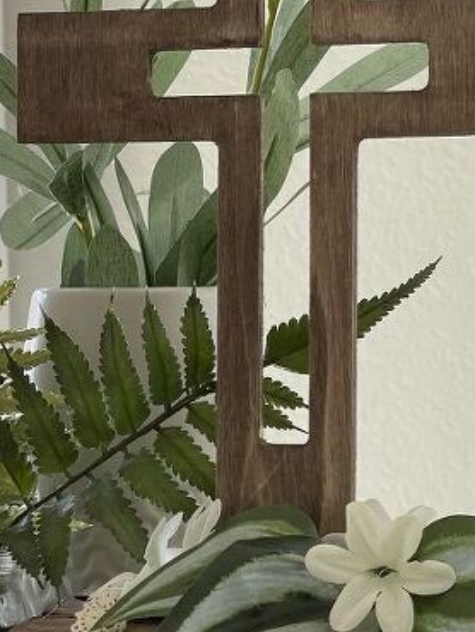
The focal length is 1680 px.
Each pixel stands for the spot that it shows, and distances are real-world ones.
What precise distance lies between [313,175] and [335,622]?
7.5 inches

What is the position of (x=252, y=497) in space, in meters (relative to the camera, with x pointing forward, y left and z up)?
(0.72, -0.01, -0.08)

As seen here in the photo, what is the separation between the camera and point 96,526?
0.86 m

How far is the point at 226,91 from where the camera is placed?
215 centimetres

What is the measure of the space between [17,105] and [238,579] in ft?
0.81

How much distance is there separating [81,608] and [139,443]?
0.10 metres

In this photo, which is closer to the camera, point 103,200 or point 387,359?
point 103,200

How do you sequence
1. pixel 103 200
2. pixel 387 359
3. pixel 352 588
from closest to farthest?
pixel 352 588 < pixel 103 200 < pixel 387 359

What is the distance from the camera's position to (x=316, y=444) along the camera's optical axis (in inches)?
28.0

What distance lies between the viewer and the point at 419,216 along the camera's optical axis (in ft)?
6.57

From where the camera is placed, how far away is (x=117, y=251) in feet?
2.95

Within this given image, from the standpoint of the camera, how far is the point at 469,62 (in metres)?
0.69

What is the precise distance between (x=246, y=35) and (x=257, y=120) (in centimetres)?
4

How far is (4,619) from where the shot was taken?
717 mm

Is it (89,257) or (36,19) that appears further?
(89,257)

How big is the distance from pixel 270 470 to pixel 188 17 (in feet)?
0.66

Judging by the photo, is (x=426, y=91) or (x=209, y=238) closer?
(x=426, y=91)

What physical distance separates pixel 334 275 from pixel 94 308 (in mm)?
192

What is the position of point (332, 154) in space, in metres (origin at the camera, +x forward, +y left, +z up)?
(0.71, -0.04, 0.07)

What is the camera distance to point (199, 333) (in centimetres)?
75

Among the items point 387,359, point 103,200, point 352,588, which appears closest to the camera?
point 352,588

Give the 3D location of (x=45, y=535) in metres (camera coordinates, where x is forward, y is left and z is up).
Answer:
(0.69, 0.08, -0.09)

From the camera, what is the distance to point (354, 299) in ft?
2.32
